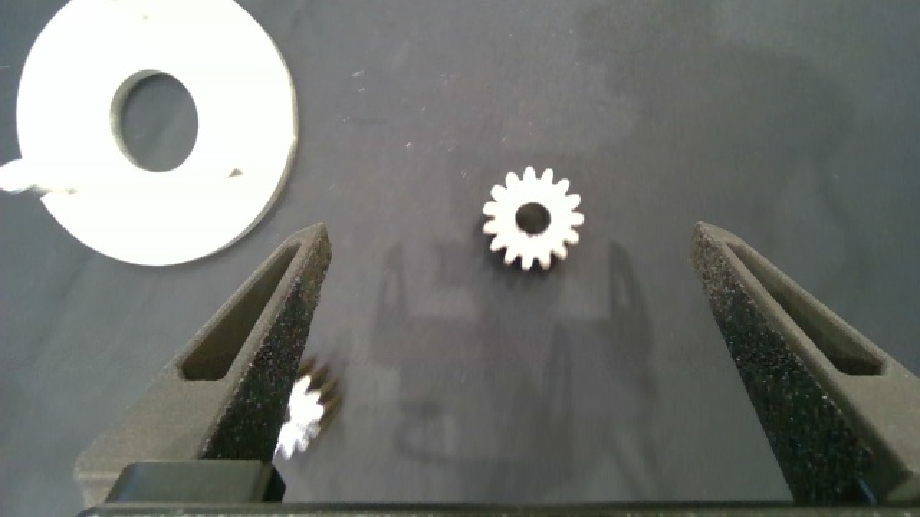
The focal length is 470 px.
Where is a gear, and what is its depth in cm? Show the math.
Location: (535, 220)
Opposite edges: (533, 168), (533, 263)
Size in the image = 263 - 168 = 95 px
Physical size ~ 4.1 cm
Distance from the camera = focal length * physical size / size in the image = 470 * 4.1 / 95 = 20.3 cm
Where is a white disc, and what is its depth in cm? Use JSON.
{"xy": [154, 220], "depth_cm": 23.3}
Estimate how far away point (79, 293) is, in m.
0.246
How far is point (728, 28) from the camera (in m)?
0.213
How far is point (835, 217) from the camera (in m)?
0.213
